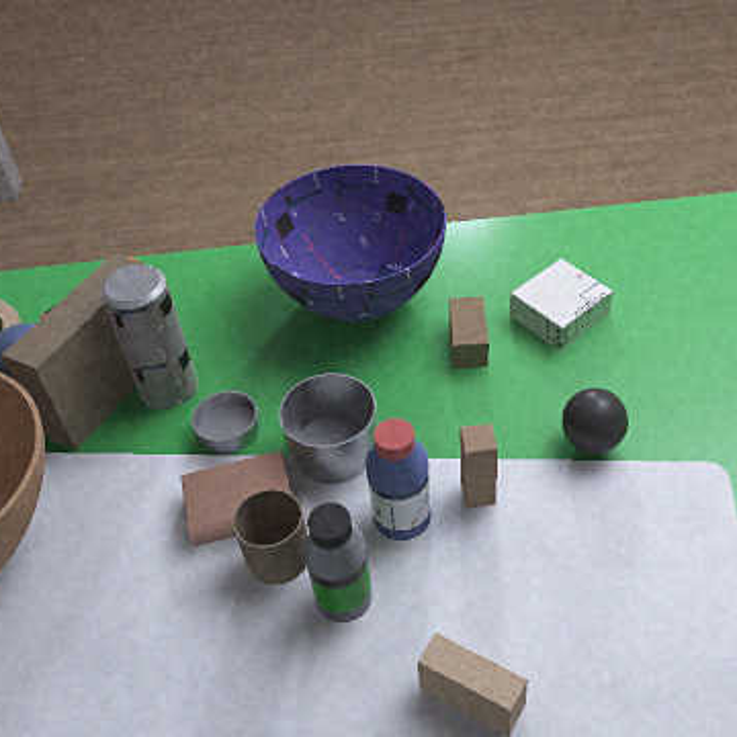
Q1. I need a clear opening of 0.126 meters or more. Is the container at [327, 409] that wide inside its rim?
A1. Nope.

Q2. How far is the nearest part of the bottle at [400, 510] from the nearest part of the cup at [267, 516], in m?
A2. 0.054

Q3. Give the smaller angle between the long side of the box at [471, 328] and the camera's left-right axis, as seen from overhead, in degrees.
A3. 90

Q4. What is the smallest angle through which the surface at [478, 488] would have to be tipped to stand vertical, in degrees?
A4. 0

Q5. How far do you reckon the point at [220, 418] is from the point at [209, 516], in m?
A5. 0.121

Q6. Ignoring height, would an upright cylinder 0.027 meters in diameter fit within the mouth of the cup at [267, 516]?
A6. Yep.

